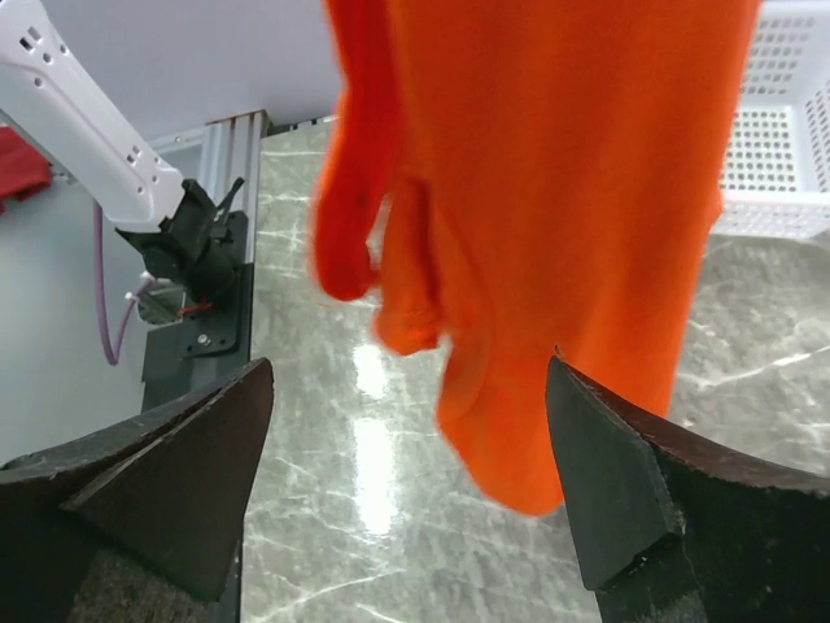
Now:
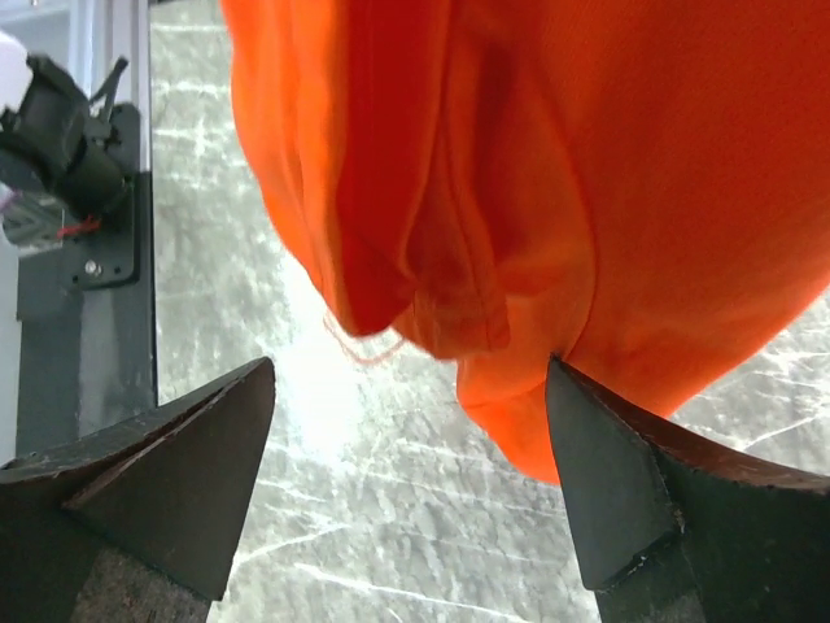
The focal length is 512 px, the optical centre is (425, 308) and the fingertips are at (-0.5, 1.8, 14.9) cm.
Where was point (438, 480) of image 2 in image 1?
[486, 532]
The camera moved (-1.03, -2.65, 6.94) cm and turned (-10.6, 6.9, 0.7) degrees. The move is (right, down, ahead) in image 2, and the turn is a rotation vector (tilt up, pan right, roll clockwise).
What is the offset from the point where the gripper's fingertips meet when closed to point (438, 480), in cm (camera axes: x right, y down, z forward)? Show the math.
Match in image 1: (486, 532)
Lens distortion: small
Without the rotation = (486, 532) rotated by (10.6, -6.9, -0.7) degrees = (424, 425)
Parallax in y = 425 − 480 = -55 px
Pixels from centre = 425 − 308 = 117 px
Depth = (focal length × move down − pixels from centre × move ahead) ÷ parallax = (512 × (-2.65) − 117 × 6.94) ÷ (-55) = (-1356.8 − 811.98) ÷ (-55) = -2168.78 ÷ (-55) = 39.4 cm
Right of the camera = (x − centre x) × depth ÷ focal length = (438 − 425) × 39.4 ÷ 512 = 1.0 cm
Down from the camera = (y − centre y) × depth ÷ focal length = (480 − 308) × 39.4 ÷ 512 = 13.2 cm
From the fingertips = (right, down, depth) − fingertips = (1.0, 13.2, 39.4) − (-0.5, 1.8, 14.9) = (1.5, 11.4, 24.5) cm
Would closing now pinch that exact spot? no
